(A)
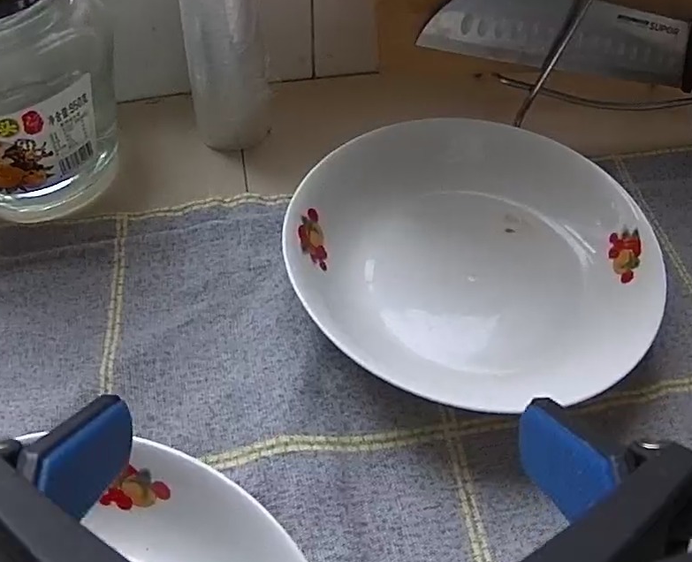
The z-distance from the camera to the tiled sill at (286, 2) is 396 mm.
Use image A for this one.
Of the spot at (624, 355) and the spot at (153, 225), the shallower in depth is the spot at (624, 355).
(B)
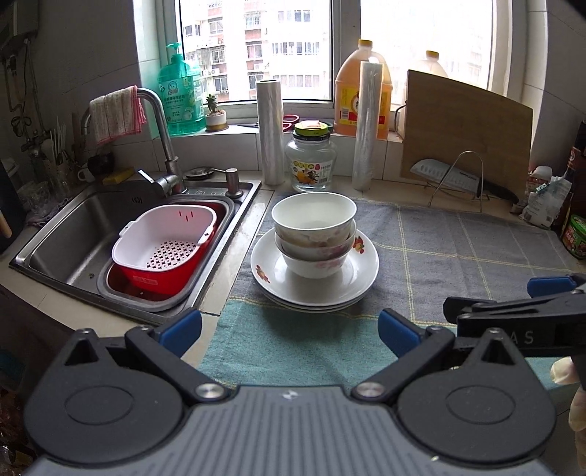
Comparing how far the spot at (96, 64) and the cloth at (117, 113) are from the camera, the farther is the spot at (96, 64).
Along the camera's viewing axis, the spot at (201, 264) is 445 mm out.
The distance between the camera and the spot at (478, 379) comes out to 51 mm.
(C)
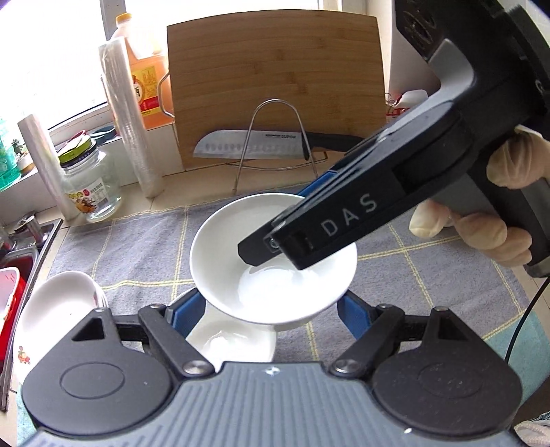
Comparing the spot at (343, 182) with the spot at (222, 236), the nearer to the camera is the spot at (343, 182).
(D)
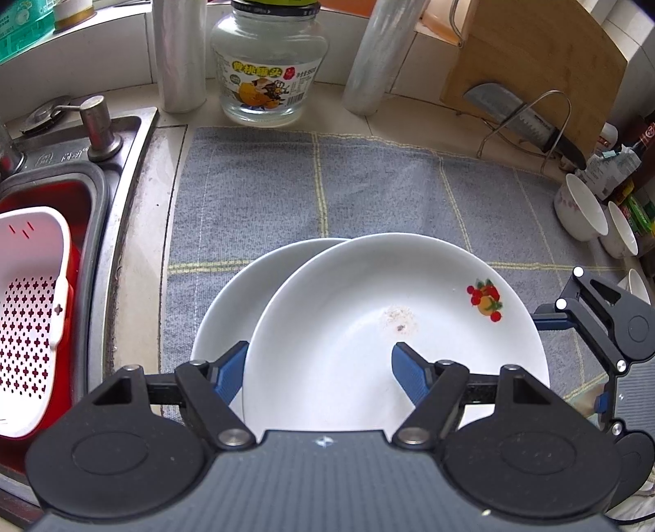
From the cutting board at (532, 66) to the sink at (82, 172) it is 536 mm.
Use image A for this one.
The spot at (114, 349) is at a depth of 292 mm.
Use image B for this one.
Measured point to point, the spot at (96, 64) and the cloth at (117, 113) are 358 mm apart.
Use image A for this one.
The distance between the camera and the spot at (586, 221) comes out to 332 mm.
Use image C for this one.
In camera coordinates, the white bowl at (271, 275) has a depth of 170 mm.
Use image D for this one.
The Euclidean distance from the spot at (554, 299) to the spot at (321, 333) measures 297 mm.
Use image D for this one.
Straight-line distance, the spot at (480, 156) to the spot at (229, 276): 349 mm.
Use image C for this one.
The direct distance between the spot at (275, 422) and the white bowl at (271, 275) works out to 131 mm.
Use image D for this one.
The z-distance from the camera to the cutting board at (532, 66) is 250 mm.
